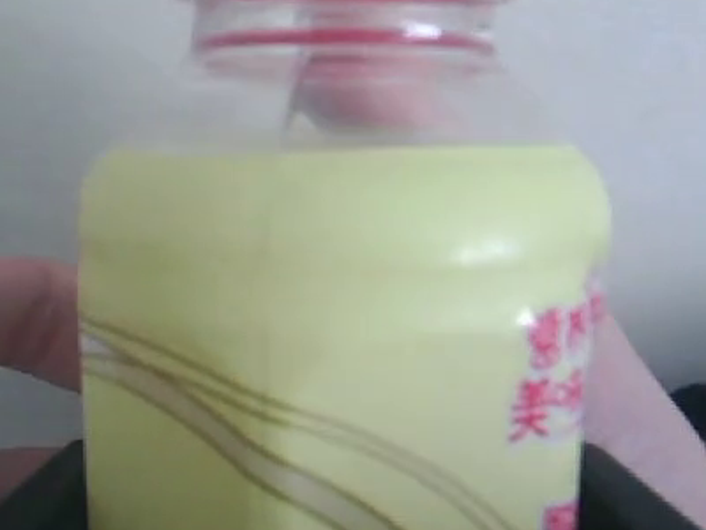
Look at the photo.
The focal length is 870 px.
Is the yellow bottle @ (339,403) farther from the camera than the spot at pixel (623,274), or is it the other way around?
The spot at pixel (623,274) is further.
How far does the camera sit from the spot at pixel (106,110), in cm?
19.3 centimeters from the camera.
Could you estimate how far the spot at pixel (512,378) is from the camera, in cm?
Roughly 8.5 centimeters.
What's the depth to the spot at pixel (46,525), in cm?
Roughly 9.1 centimeters from the viewpoint.
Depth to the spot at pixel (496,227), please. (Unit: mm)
The spot at pixel (496,227) sits about 82 millimeters away.
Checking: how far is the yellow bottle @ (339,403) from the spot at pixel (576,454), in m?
Somewhere around 0.029 meters.
